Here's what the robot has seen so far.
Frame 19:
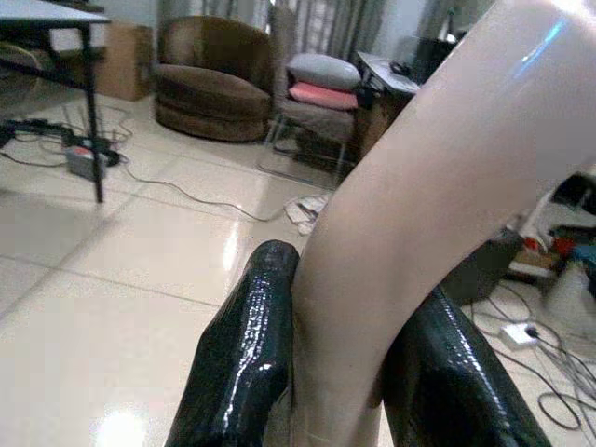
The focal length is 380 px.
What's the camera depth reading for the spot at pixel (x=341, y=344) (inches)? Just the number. 2.6
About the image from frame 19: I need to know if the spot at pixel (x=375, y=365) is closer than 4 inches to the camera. Yes
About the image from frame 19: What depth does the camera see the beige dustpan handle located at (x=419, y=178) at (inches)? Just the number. 2.3
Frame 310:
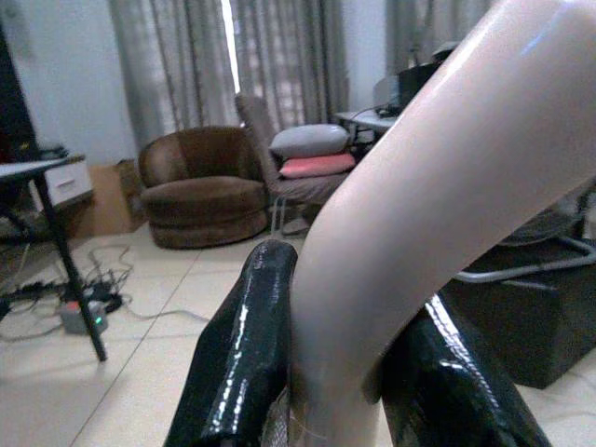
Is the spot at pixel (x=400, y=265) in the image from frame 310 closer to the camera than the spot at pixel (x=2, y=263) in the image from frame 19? Yes
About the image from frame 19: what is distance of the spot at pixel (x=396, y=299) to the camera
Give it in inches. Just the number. 2.4
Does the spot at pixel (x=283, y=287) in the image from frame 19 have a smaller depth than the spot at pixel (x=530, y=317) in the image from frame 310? Yes
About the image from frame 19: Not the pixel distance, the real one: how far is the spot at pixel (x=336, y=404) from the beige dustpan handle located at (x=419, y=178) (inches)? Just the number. 1.8
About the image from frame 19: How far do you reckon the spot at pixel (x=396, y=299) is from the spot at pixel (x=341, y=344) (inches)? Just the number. 0.5
